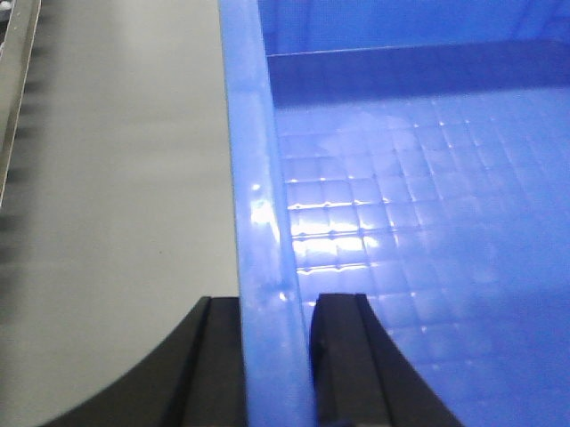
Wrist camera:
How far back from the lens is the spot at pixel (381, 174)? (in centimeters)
roughly 30.3 cm
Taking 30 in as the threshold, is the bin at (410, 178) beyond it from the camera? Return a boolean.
false
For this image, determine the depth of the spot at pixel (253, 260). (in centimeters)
roughly 11.6 cm
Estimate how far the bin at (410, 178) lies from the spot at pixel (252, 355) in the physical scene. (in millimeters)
roughly 235 mm
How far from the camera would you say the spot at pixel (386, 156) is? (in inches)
roughly 12.2 in
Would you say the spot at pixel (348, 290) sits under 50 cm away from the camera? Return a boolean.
true
